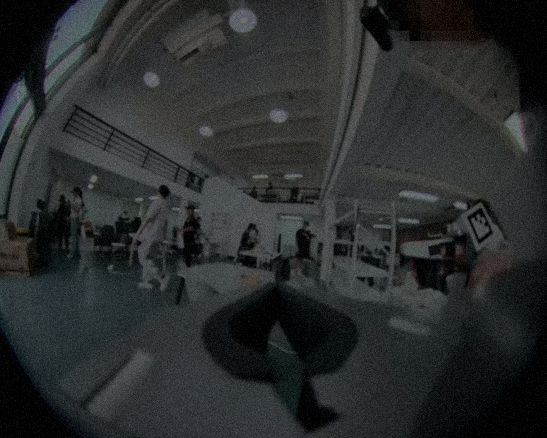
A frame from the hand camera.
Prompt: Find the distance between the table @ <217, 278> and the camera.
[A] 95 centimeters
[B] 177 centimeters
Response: A

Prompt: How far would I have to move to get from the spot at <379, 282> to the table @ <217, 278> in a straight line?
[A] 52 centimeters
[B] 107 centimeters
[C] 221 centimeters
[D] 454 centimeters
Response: D

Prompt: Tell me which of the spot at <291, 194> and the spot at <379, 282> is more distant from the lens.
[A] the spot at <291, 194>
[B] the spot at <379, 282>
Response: A

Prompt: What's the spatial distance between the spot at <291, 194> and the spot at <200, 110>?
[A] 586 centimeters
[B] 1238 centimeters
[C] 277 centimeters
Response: A

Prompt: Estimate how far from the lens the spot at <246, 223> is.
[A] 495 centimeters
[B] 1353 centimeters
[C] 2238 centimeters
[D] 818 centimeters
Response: A

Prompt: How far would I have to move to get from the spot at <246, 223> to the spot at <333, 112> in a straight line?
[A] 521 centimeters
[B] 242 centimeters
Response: A

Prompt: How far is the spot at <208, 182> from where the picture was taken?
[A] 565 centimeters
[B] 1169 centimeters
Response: A

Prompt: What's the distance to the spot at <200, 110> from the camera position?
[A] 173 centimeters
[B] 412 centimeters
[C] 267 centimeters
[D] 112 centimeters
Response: B

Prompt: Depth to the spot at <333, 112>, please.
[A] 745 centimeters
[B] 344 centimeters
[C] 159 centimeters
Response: B

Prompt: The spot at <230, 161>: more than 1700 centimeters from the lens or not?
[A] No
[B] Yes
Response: A

